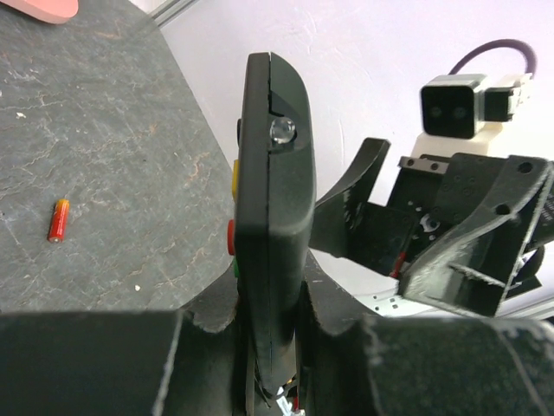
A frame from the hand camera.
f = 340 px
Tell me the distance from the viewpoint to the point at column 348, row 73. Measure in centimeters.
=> 75.9 centimeters
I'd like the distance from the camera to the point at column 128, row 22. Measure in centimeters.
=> 66.4 centimeters
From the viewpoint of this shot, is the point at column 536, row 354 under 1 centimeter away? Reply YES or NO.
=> NO
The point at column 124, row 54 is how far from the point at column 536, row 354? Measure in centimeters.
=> 68.9 centimeters
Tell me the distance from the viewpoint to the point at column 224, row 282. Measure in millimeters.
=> 97 millimeters
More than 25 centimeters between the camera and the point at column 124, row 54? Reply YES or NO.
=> YES
